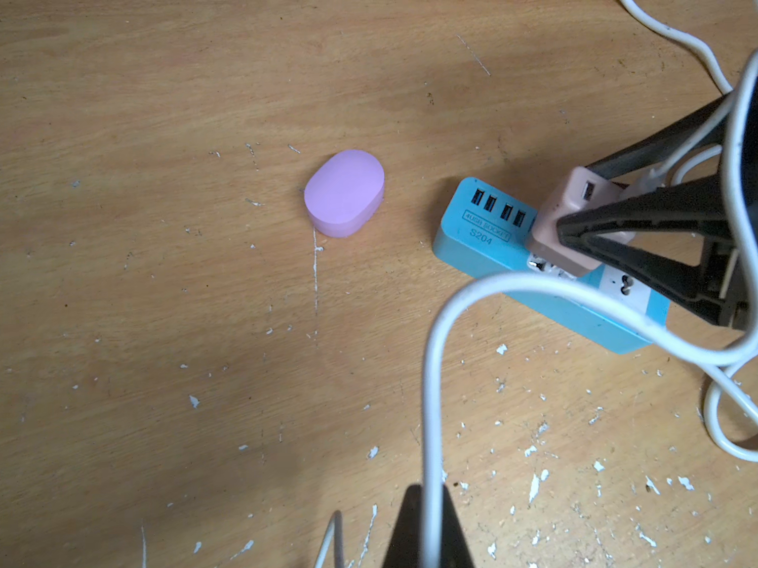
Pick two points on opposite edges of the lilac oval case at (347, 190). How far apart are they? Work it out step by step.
True size ≈ 6.0 cm
Opposite edges: (313, 224), (378, 160)
Apparent size = √((378 − 313)² + (224 − 160)²) = 91 px
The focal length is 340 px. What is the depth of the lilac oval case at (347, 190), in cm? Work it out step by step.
Distance = focal length × true size / apparent size = 340 × 6.0 / 91 = 22.4 cm
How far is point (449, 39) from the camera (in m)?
0.311
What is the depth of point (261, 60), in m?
0.275
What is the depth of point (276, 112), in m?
0.263
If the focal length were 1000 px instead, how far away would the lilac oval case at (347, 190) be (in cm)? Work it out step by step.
Distance = focal length × true size / apparent size = 1000 × 6.0 / 91 = 65.9 cm
